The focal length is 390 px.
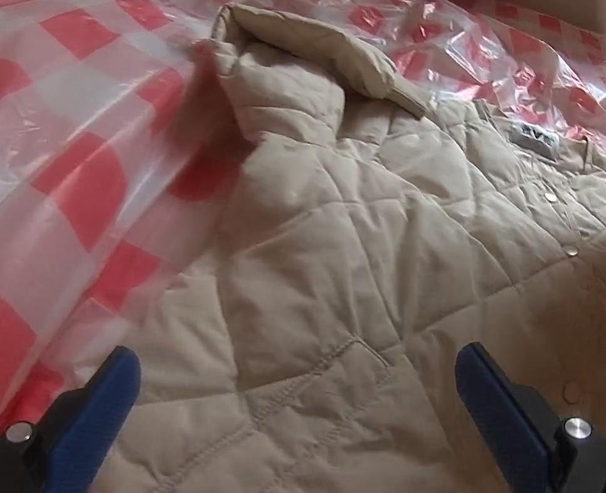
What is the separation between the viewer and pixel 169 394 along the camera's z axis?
0.17 metres

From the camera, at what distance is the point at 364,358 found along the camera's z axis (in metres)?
0.20

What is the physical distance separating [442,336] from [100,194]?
21.3 cm

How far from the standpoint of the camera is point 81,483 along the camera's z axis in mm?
65

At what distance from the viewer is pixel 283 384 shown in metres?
0.19

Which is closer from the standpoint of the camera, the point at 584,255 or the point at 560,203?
the point at 584,255

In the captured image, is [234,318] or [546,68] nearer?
[234,318]

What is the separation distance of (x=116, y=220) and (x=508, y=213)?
0.957ft

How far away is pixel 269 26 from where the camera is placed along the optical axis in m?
0.33

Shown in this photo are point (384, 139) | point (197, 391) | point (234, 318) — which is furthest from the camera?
point (384, 139)

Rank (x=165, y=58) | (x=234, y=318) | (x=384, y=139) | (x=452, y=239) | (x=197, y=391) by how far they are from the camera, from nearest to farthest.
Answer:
(x=197, y=391) → (x=234, y=318) → (x=452, y=239) → (x=165, y=58) → (x=384, y=139)

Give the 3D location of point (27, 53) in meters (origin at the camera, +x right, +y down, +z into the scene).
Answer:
(-0.188, -0.132, 0.191)

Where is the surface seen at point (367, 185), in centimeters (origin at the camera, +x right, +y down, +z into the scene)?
(4.6, -4.3, 27.0)

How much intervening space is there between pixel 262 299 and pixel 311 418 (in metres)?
0.07

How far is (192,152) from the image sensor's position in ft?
1.02

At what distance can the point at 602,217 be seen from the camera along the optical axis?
0.32 metres

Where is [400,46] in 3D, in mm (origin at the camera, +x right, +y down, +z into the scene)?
(147, -300, 514)

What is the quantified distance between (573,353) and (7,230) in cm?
34.7

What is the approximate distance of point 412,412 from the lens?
187 millimetres

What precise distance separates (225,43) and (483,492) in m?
0.39

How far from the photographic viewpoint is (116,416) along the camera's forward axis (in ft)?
0.29

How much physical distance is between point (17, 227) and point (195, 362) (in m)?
0.12
